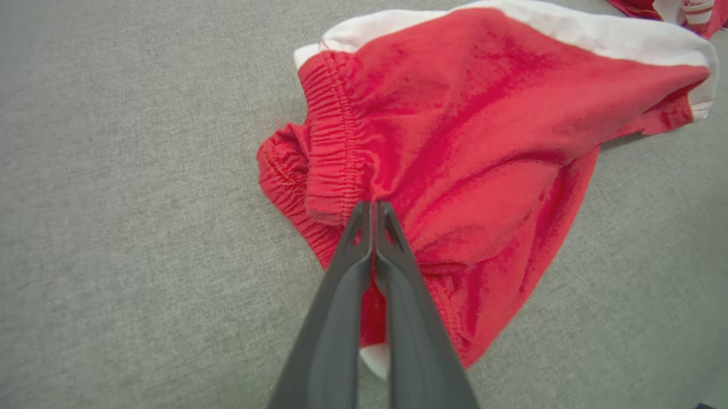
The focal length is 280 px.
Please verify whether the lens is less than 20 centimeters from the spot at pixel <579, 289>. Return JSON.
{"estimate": true}
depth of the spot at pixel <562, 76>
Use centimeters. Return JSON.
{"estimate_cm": 14}
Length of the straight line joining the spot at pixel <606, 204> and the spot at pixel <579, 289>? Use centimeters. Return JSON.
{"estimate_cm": 6}
